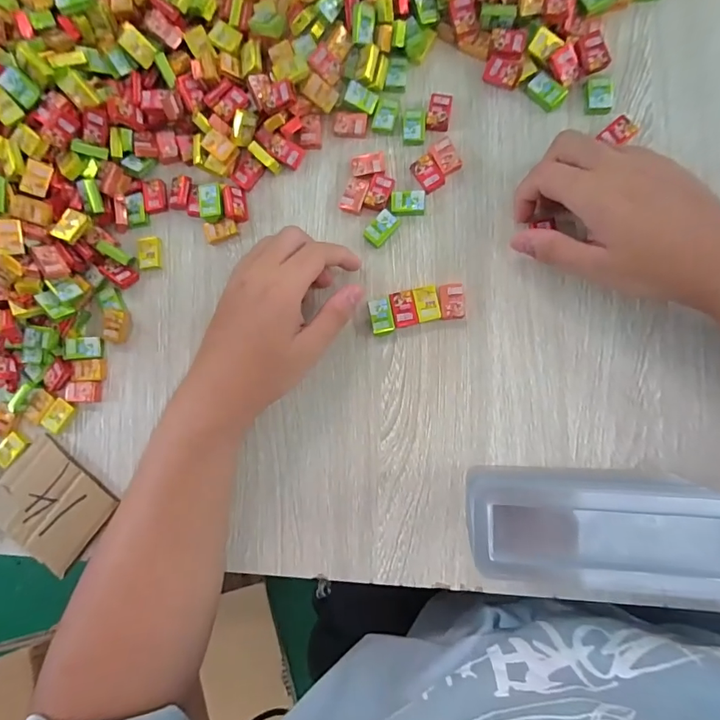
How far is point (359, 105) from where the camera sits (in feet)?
1.13

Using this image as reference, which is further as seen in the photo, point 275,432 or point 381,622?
point 381,622

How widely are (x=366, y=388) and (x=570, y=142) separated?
0.22 metres

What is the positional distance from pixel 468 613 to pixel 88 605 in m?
0.28

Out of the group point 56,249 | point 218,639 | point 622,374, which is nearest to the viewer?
point 622,374

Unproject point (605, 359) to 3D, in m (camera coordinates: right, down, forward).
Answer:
(0.176, -0.001, 0.317)

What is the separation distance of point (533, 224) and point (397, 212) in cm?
10.2

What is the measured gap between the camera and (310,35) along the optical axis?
0.34m

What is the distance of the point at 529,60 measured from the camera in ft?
1.09

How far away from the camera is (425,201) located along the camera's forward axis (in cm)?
34.4

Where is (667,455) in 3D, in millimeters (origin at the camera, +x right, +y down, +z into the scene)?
(212, 66, 305)

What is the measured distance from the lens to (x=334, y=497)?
0.34m

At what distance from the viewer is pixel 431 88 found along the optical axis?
1.154 feet

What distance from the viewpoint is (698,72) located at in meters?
0.33

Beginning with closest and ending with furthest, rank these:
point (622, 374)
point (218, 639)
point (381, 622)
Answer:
point (622, 374) → point (381, 622) → point (218, 639)

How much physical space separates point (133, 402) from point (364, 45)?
34.0 cm

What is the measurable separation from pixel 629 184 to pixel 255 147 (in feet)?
0.88

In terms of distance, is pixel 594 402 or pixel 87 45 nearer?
pixel 594 402

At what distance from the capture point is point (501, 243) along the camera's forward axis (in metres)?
0.33

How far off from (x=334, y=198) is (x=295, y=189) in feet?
0.11

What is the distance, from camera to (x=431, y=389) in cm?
33.3

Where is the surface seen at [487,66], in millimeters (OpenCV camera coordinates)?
(99, -227, 339)

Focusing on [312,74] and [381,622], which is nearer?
[312,74]
